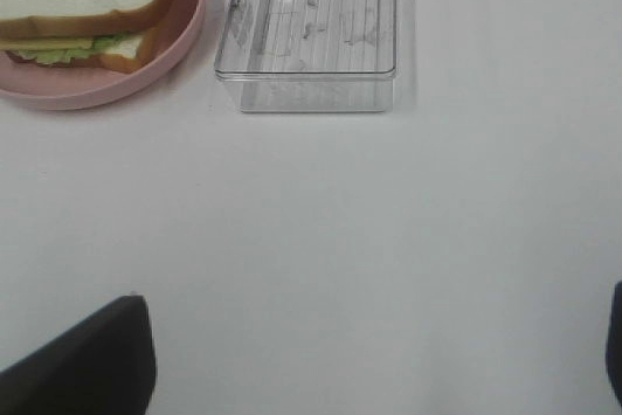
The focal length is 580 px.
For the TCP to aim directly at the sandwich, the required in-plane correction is 218 millimetres to the left and 35 millimetres up.
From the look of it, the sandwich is 462 millimetres from the camera.
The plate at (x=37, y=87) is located 446 millimetres from the end effector's fingertips.
